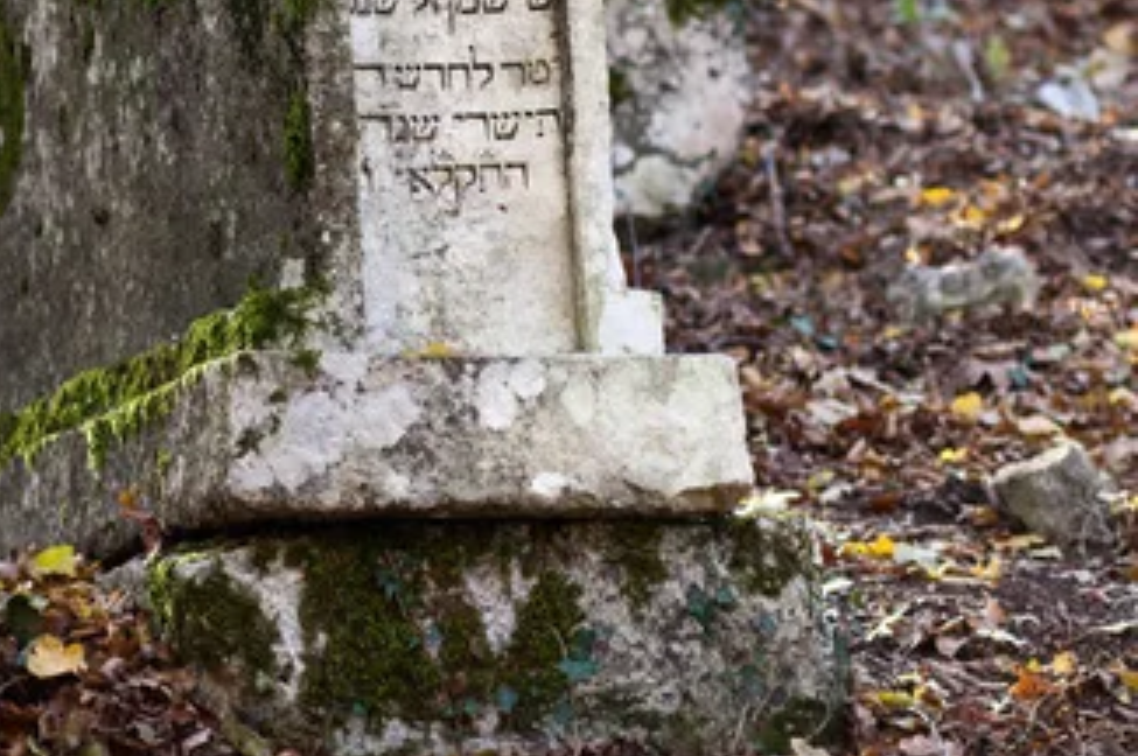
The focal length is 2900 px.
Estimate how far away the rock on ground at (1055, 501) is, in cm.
698.4
